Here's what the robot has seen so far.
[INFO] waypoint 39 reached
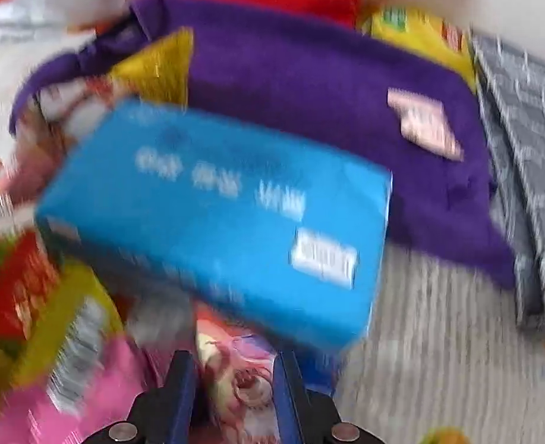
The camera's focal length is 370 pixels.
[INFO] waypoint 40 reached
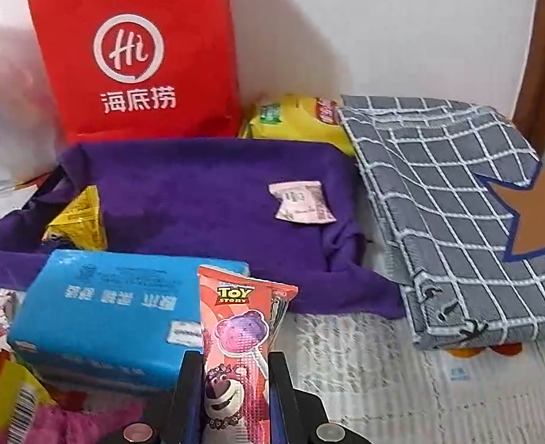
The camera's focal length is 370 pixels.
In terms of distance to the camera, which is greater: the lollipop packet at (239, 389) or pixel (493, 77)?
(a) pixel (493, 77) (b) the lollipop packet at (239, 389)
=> a
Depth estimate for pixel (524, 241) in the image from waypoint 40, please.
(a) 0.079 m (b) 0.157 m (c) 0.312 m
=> c
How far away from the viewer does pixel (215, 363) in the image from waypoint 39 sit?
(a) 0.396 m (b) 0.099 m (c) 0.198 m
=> b
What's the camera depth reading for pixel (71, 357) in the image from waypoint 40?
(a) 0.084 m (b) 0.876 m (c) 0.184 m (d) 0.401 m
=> c
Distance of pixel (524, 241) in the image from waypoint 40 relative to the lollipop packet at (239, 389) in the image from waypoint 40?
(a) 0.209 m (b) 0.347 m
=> b
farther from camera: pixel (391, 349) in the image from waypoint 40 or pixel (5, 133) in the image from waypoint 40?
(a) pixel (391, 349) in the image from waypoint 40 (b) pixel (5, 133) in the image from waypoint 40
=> b
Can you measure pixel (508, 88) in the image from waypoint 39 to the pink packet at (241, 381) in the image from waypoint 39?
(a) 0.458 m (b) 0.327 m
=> b
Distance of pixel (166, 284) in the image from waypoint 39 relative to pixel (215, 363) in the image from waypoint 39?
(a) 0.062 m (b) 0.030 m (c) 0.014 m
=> a
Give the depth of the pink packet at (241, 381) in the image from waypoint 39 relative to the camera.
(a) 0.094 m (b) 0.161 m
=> a
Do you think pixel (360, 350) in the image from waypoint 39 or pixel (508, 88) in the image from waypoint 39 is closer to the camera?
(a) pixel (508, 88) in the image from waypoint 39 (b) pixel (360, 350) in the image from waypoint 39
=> b
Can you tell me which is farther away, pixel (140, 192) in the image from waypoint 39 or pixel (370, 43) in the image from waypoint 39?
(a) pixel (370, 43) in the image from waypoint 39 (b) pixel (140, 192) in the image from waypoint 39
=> a
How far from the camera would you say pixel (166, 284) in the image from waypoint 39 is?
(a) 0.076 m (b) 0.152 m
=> b
